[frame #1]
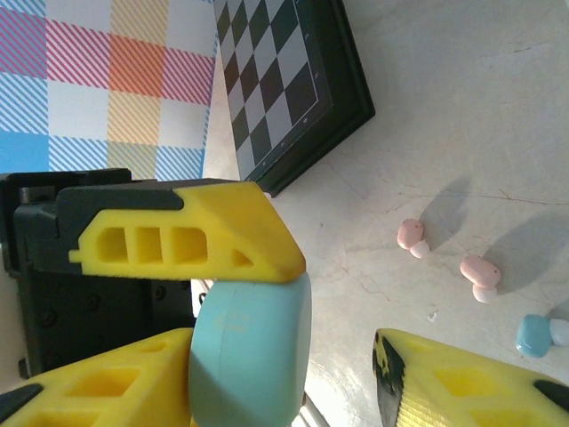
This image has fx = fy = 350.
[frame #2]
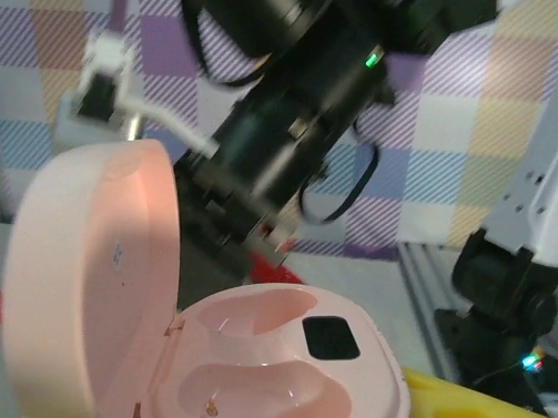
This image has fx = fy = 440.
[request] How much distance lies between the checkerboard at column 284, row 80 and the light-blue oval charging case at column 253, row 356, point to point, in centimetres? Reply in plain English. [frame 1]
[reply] A straight line from the checkerboard at column 284, row 80 to the light-blue oval charging case at column 253, row 356 would be 28.9cm long.
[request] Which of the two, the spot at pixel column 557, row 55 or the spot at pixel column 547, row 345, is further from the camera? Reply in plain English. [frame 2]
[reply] Of the two, the spot at pixel column 557, row 55 and the spot at pixel column 547, row 345, the farther is the spot at pixel column 557, row 55.
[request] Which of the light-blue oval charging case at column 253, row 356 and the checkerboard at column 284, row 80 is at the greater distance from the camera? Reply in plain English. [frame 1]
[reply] Checking the light-blue oval charging case at column 253, row 356 against the checkerboard at column 284, row 80, the farther from the camera turns out to be the checkerboard.
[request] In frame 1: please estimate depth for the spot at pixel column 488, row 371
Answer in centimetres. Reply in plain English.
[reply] The image puts the spot at pixel column 488, row 371 at a depth of 6.7cm.
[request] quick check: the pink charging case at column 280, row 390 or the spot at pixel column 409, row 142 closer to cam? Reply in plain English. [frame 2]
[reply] In the comparison between the pink charging case at column 280, row 390 and the spot at pixel column 409, row 142, the closer to the camera is the pink charging case at column 280, row 390.
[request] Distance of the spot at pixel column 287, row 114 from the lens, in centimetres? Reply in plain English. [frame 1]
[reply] The camera sees the spot at pixel column 287, row 114 at a depth of 31.8cm.
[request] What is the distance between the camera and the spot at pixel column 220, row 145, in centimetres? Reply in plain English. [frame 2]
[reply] The distance between the lens and the spot at pixel column 220, row 145 is 22.8cm.
